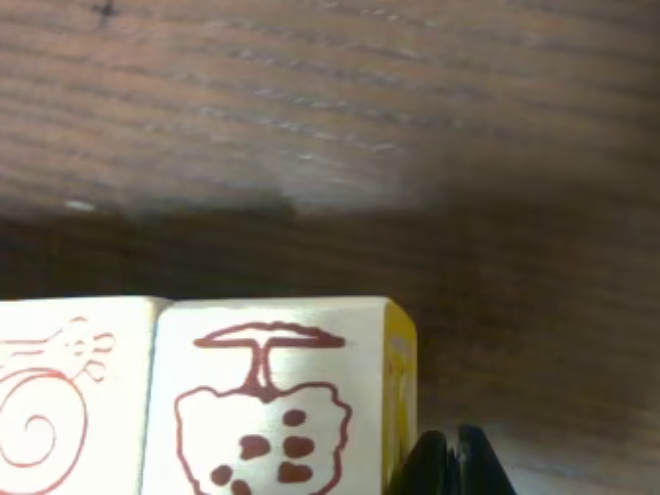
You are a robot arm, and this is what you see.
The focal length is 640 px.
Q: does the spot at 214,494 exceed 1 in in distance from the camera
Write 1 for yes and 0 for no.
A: 1
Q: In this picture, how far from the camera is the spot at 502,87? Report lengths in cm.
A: Close to 10.5 cm.
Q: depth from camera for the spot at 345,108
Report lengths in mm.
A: It's about 111 mm away.
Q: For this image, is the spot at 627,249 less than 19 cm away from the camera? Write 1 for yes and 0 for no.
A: 1
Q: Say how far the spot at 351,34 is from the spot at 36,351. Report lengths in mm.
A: Close to 69 mm.
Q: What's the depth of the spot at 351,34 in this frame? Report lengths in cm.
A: The camera is 11.0 cm from the spot at 351,34.
